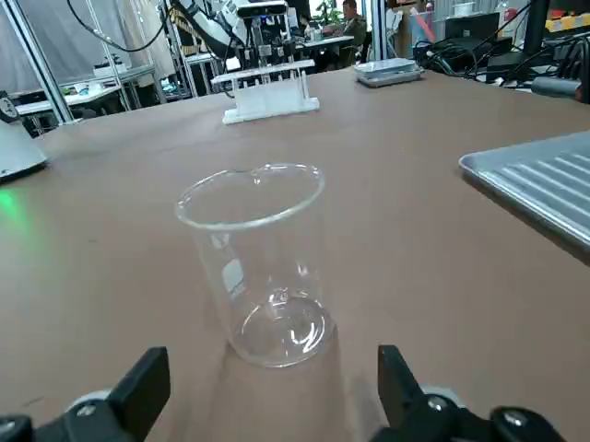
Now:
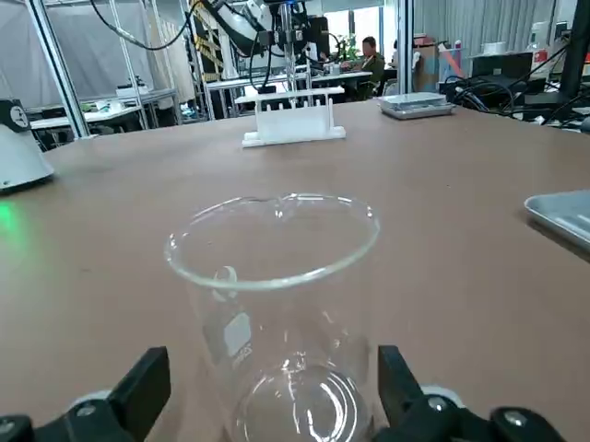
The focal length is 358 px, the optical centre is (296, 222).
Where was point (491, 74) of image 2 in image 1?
[461, 35]
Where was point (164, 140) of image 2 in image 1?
[149, 120]
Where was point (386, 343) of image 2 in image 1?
[334, 274]
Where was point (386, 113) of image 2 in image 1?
[360, 82]
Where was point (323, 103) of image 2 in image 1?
[296, 77]
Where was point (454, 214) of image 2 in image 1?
[403, 173]
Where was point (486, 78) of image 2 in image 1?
[454, 41]
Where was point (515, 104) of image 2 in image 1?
[479, 66]
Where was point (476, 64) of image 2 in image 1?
[447, 26]
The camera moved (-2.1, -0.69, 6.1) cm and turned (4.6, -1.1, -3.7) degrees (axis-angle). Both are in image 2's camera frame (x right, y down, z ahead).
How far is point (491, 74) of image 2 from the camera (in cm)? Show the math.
Same point in image 1: (461, 35)
Lens distortion: small
With the camera's turn undone = (461, 35) rotated by (-4.6, 1.1, 3.7) degrees = (474, 79)
Parallax in x = 474 − 491 = -17 px
Pixels from centre = 474 − 296 = 178 px
Depth = (focal length × move right − pixels from centre × move ahead) ÷ parallax = (358 × (-2.1) − 178 × 6.1) ÷ (-17) = (-751.8 − 1085.8) ÷ (-17) = -1837.6 ÷ (-17) = 108.1 cm
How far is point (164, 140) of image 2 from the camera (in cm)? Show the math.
Same point in image 1: (149, 120)
Lens distortion: small
With the camera's turn undone = (149, 120) rotated by (-4.6, 1.1, 3.7) degrees = (166, 142)
Parallax in x = 166 − 164 = 2 px, too small to triangulate
Depth ≈ 100.9 cm
